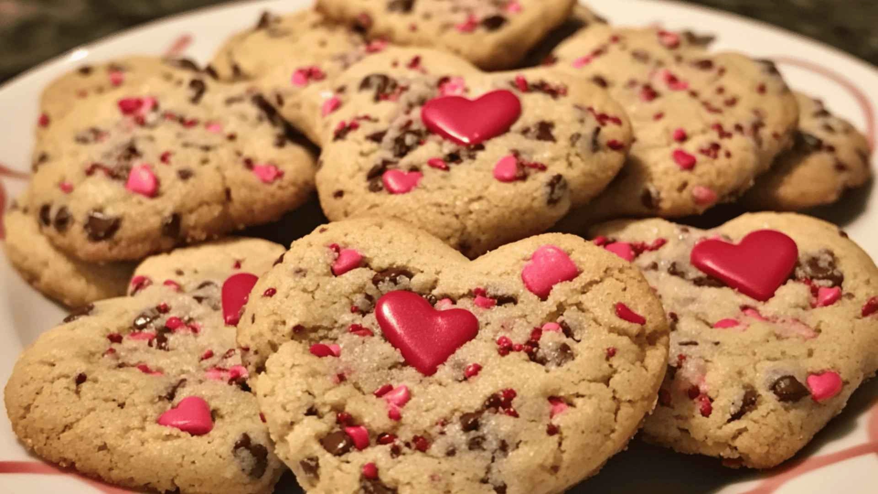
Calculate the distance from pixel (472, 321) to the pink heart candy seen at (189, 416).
About 5.7 cm.
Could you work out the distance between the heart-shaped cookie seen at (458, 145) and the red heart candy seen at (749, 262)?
The distance is about 6.6 cm.
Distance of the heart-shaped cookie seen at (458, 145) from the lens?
I'd estimate 25.1 cm.
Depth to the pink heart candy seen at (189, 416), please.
The pink heart candy seen at (189, 416) sits about 22.2 cm away.
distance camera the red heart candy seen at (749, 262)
Approximately 24.2 cm.
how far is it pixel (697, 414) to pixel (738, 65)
It's about 10.4 cm.
